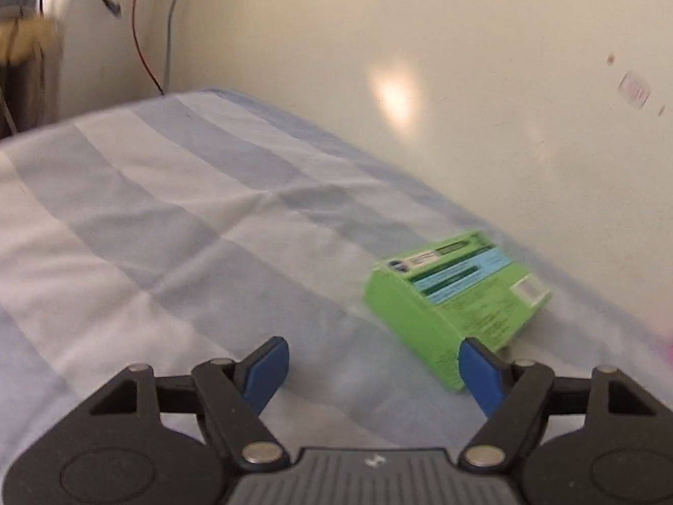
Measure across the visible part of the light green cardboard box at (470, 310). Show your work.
Physical size ≈ 7.2 cm
Endpoints: (411, 251), (505, 345)
Size in pixels = √((505 − 411)² + (345 − 251)²) = 133 px
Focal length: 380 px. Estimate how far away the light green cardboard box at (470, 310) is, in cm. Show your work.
Distance = focal length × physical size ÷ size in pixels = 380 × 7.2 ÷ 133 = 20.6 cm
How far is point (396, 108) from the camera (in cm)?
35.5
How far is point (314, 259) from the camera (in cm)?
20.8
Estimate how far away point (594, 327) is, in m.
0.30
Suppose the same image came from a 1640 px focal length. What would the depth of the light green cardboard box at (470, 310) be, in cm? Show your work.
Distance = focal length × physical size ÷ size in pixels = 1640 × 7.2 ÷ 133 = 88.8 cm
